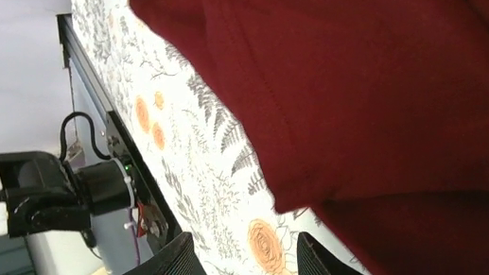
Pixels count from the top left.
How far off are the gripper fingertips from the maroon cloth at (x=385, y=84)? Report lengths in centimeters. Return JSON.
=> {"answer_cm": 7.7}
